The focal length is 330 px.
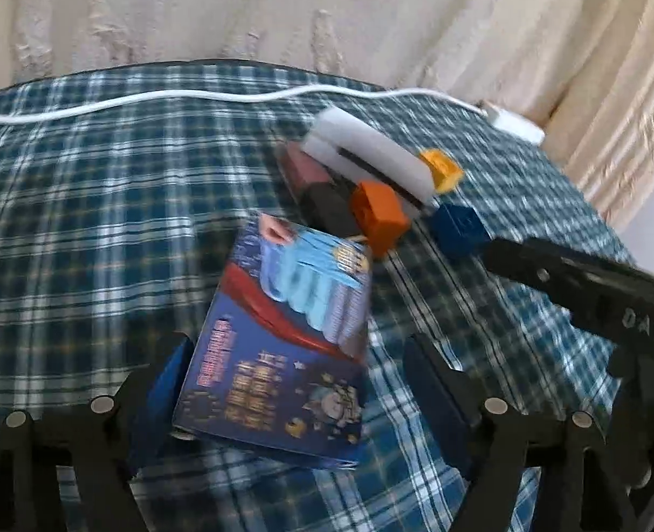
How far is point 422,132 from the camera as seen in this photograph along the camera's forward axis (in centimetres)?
33.7

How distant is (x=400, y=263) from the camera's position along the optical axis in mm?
193

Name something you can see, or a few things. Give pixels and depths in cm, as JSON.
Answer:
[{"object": "dark reddish box", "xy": [317, 190], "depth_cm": 18.0}, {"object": "dark blue glove box", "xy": [286, 347], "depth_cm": 10.7}, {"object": "plaid tablecloth", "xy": [32, 239], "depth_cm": 12.0}]

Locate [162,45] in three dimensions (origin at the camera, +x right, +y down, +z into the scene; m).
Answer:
(-0.162, -0.222, 0.248)

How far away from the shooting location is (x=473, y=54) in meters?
0.377

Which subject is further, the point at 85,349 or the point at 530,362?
the point at 530,362

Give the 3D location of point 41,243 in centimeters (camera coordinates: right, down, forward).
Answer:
(-14.4, -0.9, 12.1)

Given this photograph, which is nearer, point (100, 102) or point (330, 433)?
point (330, 433)

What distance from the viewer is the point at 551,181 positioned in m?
0.415

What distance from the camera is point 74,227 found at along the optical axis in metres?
0.134

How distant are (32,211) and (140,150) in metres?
0.083

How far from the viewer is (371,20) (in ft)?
0.995

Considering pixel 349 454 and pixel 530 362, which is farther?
pixel 530 362

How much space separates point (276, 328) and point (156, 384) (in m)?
0.046

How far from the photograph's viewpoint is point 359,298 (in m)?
0.131

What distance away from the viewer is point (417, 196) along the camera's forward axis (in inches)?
7.65

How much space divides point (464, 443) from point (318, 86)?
328mm

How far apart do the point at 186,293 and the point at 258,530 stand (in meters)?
0.104
